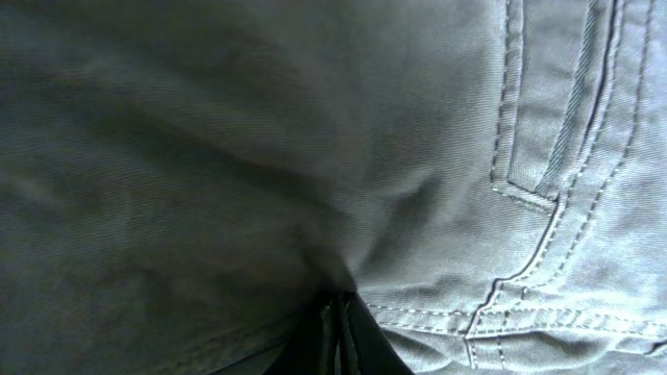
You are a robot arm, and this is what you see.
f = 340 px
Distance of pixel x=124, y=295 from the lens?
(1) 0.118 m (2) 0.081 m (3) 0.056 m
2
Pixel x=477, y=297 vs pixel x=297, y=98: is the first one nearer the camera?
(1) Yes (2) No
2
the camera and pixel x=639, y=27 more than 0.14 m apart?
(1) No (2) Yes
1
